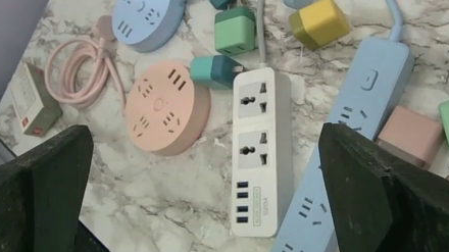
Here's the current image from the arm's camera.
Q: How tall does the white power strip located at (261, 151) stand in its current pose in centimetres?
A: approximately 3.1 cm
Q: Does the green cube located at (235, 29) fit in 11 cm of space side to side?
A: yes
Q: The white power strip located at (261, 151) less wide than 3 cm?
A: no
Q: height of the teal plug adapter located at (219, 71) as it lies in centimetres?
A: approximately 4.2 cm
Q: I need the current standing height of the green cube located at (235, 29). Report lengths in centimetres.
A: approximately 2.7 cm
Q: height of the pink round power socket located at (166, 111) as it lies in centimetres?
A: approximately 3.0 cm
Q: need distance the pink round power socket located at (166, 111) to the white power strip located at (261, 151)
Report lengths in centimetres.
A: approximately 13.6 cm
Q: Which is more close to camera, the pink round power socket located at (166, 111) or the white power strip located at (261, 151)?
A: the white power strip
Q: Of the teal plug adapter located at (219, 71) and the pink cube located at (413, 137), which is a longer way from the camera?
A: the teal plug adapter
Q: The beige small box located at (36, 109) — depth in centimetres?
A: approximately 64.8 cm
